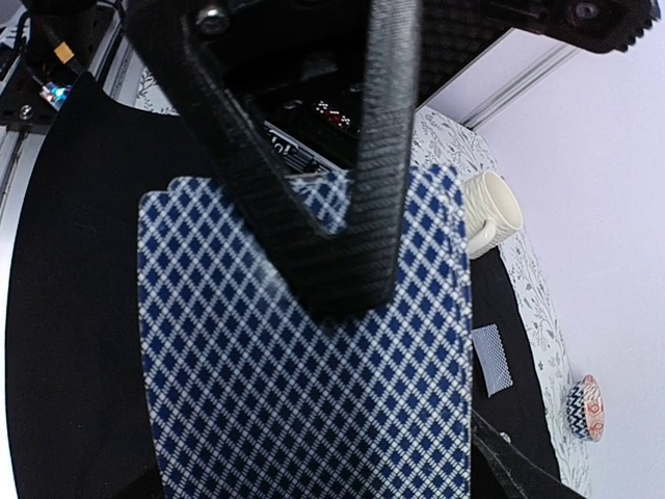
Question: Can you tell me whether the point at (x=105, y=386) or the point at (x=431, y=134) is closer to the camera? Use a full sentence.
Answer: Of the point at (x=105, y=386) and the point at (x=431, y=134), the one in front from the camera's view is the point at (x=105, y=386).

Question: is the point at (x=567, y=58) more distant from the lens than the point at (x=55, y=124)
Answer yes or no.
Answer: yes

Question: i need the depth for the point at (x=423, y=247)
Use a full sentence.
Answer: Measured from the camera, the point at (x=423, y=247) is 63 mm away.

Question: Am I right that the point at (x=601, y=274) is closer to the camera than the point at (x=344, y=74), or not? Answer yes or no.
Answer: no

